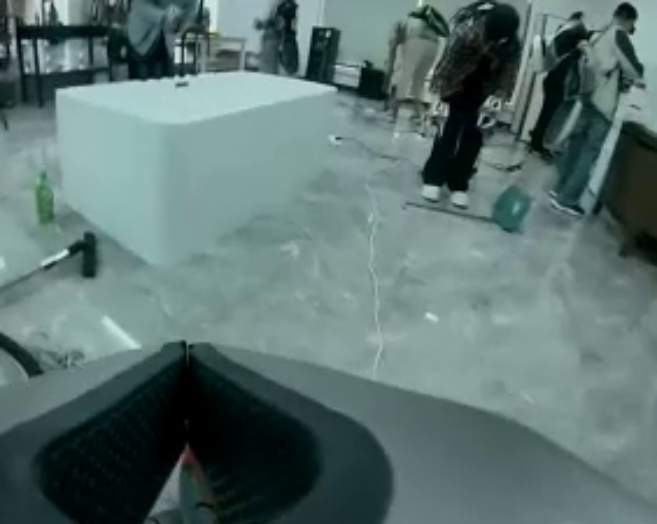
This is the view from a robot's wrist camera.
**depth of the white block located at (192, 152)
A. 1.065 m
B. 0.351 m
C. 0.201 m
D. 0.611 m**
A

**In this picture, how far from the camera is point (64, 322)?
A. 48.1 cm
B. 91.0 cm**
B

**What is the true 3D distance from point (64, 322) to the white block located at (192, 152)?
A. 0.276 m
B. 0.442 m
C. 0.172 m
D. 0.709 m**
D

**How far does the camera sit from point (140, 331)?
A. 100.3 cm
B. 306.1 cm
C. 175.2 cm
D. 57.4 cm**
A

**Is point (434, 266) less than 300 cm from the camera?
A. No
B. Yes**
B

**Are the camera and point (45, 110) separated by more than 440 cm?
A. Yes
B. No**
B

